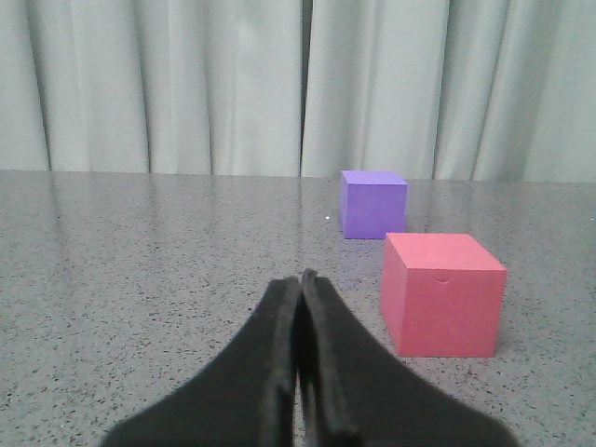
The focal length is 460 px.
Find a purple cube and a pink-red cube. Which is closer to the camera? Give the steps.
Purple cube: at (373, 196), depth ≈ 46.3 cm
Pink-red cube: at (441, 279), depth ≈ 27.3 cm
Compare the depths: 27.3 < 46.3
Closer: pink-red cube
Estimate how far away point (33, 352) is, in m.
0.283
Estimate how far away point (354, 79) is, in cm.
68.5
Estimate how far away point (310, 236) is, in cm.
48.2
